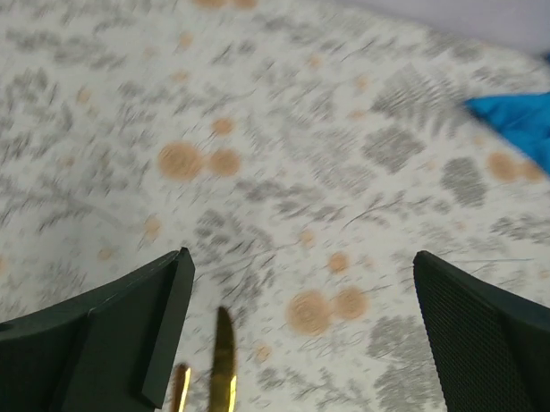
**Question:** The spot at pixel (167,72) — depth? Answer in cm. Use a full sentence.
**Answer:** The range from the camera to the spot at pixel (167,72) is 39.1 centimeters.

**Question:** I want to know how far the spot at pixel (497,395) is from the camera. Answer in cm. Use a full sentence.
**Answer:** The camera is separated from the spot at pixel (497,395) by 8.0 centimeters.

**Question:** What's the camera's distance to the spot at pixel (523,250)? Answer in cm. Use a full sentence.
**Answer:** From the lens, the spot at pixel (523,250) is about 39.8 centimeters away.

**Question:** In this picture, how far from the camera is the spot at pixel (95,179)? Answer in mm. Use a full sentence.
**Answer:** Along the camera's viewing axis, the spot at pixel (95,179) is 346 millimeters out.

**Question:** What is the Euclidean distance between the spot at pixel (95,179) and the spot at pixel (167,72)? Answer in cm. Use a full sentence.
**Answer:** The estimated distance from the spot at pixel (167,72) to the spot at pixel (95,179) is 12.8 centimeters.

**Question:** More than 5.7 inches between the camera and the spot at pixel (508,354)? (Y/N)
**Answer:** N.

